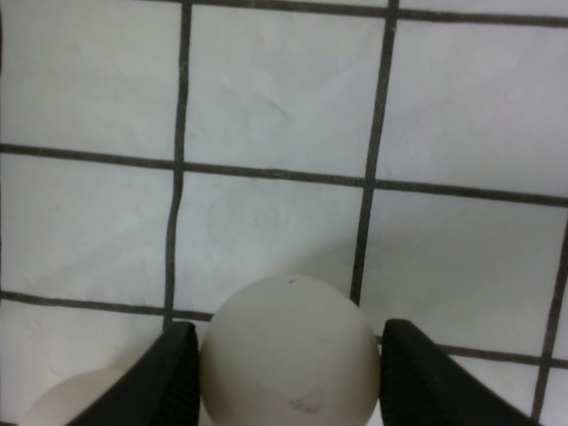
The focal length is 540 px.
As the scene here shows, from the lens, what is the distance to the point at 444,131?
4.90 inches

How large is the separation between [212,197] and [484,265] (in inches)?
2.63

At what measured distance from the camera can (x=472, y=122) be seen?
124 millimetres

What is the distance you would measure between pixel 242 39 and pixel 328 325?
0.224 ft

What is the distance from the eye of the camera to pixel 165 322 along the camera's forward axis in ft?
0.450

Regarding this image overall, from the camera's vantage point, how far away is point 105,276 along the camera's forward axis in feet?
0.448

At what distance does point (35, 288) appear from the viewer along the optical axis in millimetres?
139

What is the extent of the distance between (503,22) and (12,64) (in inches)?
4.52

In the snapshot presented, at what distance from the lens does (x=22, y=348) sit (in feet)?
0.464

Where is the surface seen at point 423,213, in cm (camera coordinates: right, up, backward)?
(3.3, 0.0, -12.7)

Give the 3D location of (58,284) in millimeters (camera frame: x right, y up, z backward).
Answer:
(-59, -19, -138)

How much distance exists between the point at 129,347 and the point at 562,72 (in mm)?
122

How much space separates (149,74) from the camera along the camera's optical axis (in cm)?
12.8

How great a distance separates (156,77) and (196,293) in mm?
54

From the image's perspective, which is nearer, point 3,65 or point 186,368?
point 186,368

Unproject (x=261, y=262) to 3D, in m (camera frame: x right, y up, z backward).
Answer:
(-0.006, -0.012, -0.133)

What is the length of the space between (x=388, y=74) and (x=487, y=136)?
2.7cm

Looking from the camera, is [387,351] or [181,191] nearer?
[387,351]

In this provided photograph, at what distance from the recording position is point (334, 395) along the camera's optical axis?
0.098 metres

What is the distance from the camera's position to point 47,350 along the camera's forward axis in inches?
5.55

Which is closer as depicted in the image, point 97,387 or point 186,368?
point 186,368
